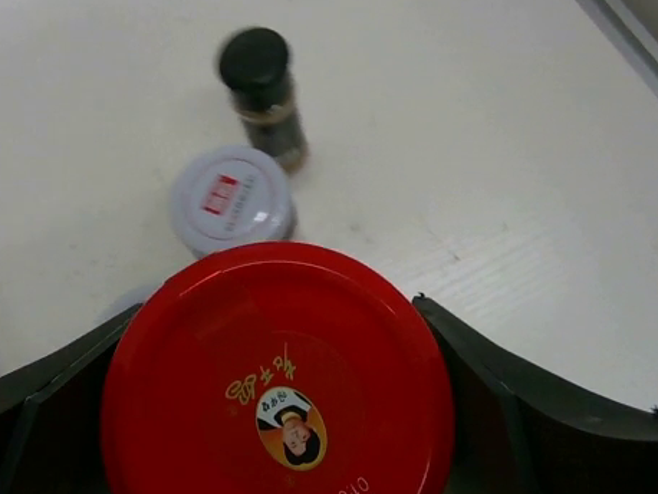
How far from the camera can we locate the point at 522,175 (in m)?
0.377

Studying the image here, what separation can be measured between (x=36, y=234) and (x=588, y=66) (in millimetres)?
405

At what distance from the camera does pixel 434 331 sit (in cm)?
12.2

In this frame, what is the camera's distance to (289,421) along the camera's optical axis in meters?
0.101

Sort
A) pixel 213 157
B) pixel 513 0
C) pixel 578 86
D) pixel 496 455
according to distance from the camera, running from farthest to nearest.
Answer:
pixel 513 0 > pixel 578 86 > pixel 213 157 > pixel 496 455

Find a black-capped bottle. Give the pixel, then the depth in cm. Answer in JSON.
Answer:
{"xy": [262, 94], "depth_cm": 29.9}

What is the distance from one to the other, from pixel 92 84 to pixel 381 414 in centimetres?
41.0

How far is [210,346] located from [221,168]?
0.631 ft

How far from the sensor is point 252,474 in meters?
0.098

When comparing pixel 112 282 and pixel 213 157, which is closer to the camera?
pixel 213 157

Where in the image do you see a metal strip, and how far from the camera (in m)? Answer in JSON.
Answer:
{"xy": [645, 50], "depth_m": 0.411}

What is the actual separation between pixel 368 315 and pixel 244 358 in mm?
24

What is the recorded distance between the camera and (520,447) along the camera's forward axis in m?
0.078

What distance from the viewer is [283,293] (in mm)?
107

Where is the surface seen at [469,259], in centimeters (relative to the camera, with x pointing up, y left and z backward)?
(-0.8, -8.7, -35.8)

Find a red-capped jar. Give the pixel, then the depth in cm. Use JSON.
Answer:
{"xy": [279, 412], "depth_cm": 10.1}

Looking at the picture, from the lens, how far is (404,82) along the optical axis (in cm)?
40.8

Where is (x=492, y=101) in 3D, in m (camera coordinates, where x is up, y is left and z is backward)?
(0.102, -0.113, -0.398)

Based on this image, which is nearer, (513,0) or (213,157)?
(213,157)

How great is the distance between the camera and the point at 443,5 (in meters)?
0.431

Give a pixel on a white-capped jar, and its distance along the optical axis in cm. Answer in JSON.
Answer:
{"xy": [233, 198], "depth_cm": 27.8}
